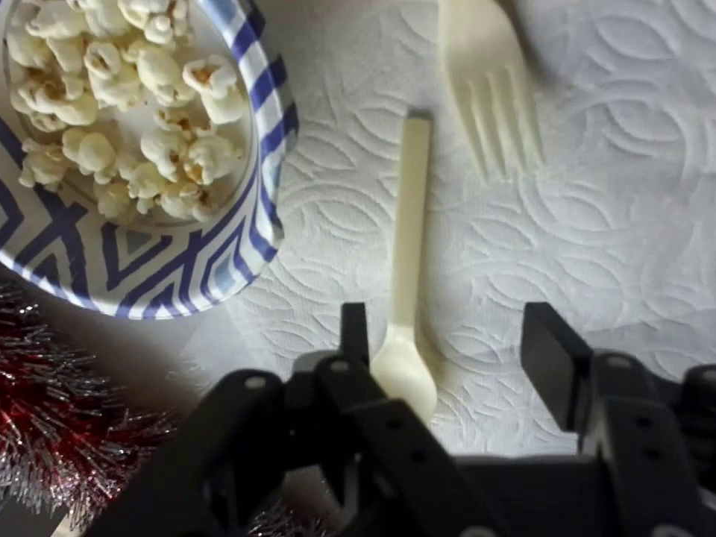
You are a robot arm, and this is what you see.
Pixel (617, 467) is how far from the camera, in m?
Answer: about 0.085 m
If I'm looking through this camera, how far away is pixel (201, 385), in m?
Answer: about 0.285 m
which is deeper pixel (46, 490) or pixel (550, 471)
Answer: pixel (46, 490)
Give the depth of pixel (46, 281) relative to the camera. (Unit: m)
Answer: about 0.213 m
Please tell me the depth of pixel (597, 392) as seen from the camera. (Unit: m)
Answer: about 0.114 m
